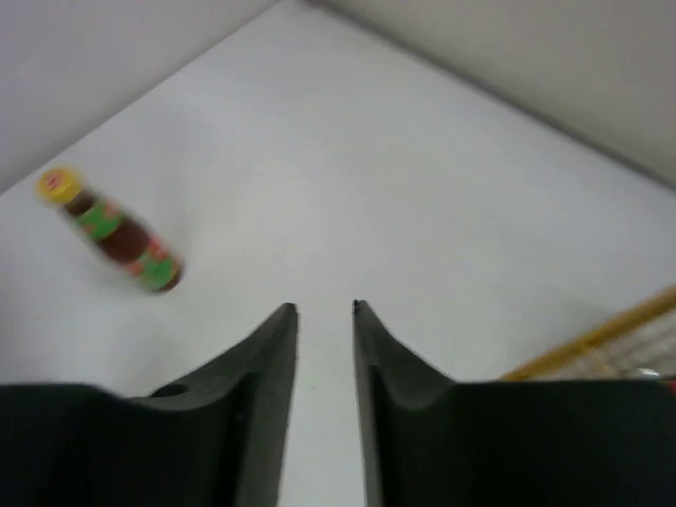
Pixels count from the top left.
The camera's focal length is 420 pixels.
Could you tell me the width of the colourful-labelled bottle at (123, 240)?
Approximately 0.039 meters.
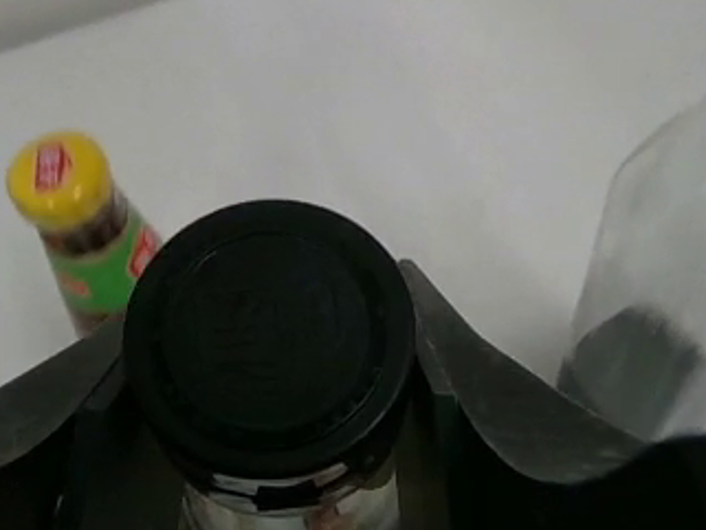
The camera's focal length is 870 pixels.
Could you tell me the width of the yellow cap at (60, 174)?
Approximately 0.032 meters.
